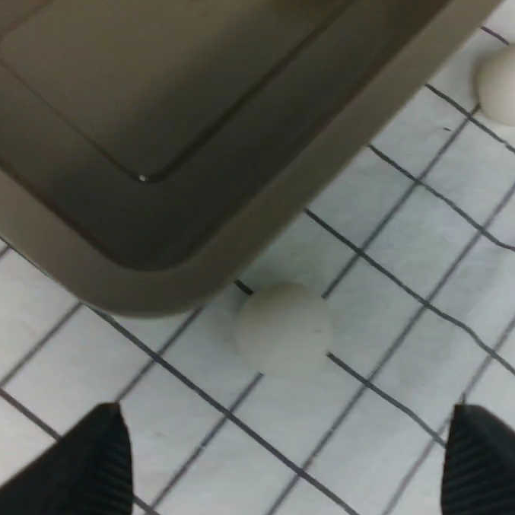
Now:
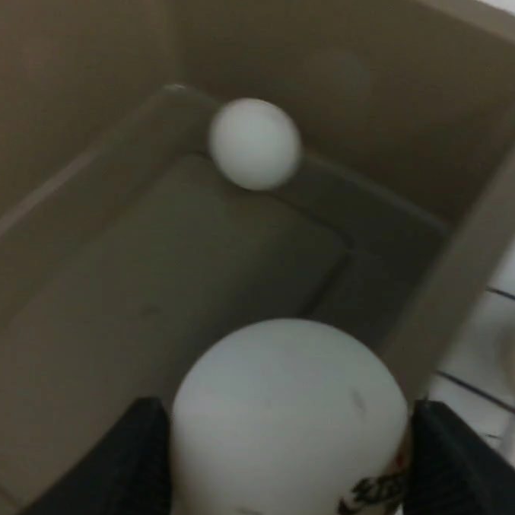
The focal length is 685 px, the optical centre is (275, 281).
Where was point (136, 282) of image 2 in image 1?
out of view
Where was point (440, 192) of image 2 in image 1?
out of view
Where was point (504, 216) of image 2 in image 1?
out of view
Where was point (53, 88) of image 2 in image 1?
out of view
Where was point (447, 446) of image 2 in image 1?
on the gripper
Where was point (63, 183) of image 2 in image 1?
out of view
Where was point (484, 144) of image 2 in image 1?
out of view
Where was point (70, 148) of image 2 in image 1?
out of view
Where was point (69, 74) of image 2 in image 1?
out of view
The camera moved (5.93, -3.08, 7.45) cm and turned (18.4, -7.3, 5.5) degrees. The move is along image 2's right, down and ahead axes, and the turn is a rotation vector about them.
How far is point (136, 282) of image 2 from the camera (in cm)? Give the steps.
Same point in image 1: out of view, so can't triangulate
Depth by eye ≈ 29.6 cm
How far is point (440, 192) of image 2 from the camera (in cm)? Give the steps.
Same point in image 1: out of view, so can't triangulate
Depth by eye ≈ 30.9 cm
